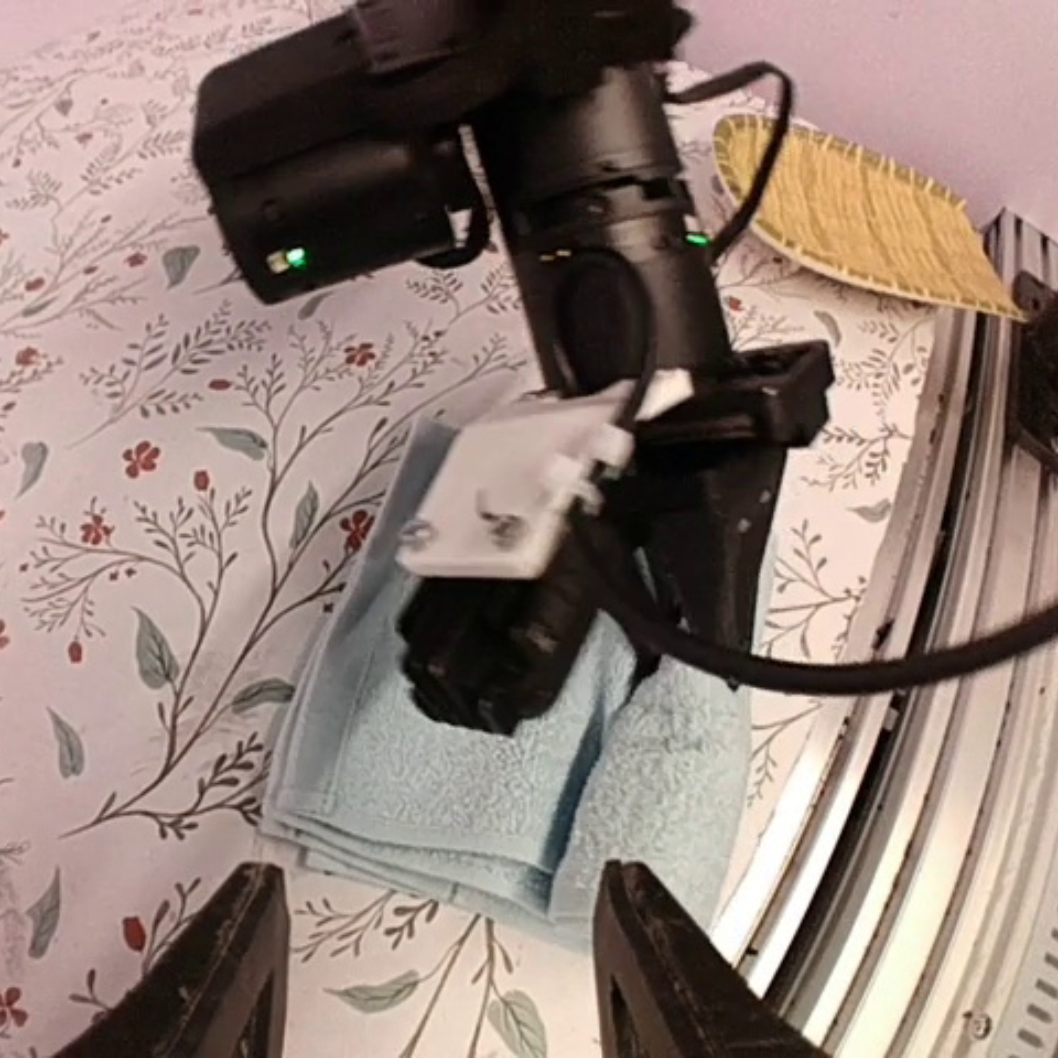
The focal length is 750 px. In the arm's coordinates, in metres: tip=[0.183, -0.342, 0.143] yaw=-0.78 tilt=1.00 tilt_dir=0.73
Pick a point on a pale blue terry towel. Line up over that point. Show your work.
Pale blue terry towel: pixel (503, 827)
Spot straight below the gripper: (409, 919)
Error right in the picture ≈ 0.028 m
Error up in the picture ≈ 0.027 m
Picture right, in the arm's axes = (cos(yaw), sin(yaw)) = (cos(-0.78), sin(-0.78)) = (0.711, -0.703)
Picture up, in the arm's axes = (-sin(yaw), cos(yaw)) = (0.703, 0.711)
Move = error right × picture right + error up × picture up = 0.028 × (0.711, -0.703) + 0.027 × (0.703, 0.711) = (0.039, 0.000) m
Target = tip + move = (0.183, -0.342) + (0.039, 0.000) = (0.222, -0.342) m
Distance to move = √(0.039² + 0.000²) = 0.039 m
Lined up already (within 0.02 m)? 0.039 ≥ 0.02, so no
